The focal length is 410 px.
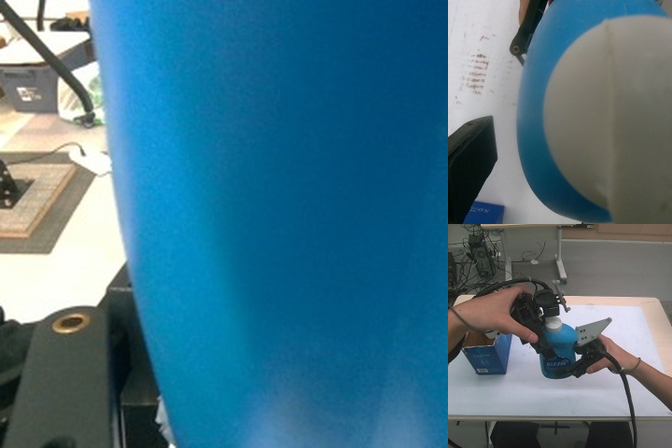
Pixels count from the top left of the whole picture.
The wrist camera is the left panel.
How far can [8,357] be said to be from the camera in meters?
0.396

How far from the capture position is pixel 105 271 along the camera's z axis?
1.292 m

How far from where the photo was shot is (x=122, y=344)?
0.086 metres

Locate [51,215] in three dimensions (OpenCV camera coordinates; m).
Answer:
(-0.620, -0.031, 1.527)

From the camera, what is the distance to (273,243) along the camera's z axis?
0.151 feet

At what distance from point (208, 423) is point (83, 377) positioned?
0.073 ft

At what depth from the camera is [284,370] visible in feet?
0.180

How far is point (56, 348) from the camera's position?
0.252 feet

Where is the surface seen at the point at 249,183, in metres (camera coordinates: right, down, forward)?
(0.003, -0.004, 0.044)

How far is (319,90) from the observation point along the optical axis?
3.8cm

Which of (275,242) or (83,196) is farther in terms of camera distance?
(83,196)

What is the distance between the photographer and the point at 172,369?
0.221 feet

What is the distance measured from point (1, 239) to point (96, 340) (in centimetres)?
155.4

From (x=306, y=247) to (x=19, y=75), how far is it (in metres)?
2.360

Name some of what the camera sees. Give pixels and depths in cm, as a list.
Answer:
- blue bottle (350, 215): 4.2 cm

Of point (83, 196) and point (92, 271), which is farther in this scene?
point (83, 196)

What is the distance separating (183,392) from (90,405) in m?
0.014

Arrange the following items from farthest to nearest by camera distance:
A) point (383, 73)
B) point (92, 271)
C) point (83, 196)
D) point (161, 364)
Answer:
point (83, 196), point (92, 271), point (161, 364), point (383, 73)
